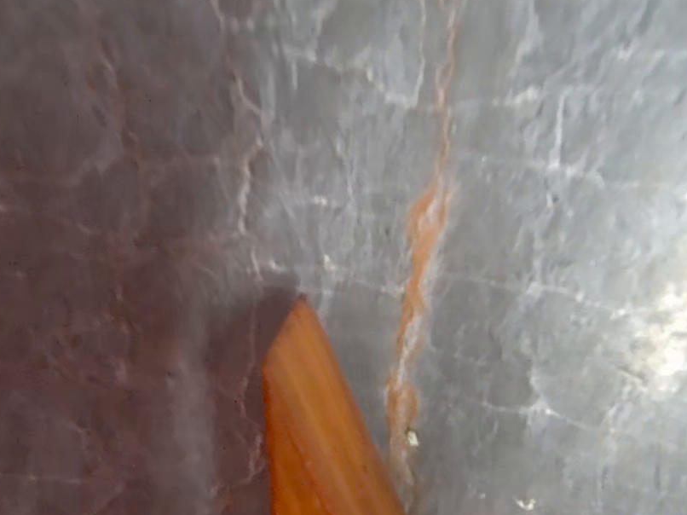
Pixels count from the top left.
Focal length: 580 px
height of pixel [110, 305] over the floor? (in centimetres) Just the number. 0.0
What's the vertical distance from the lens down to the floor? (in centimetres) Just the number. 9.7
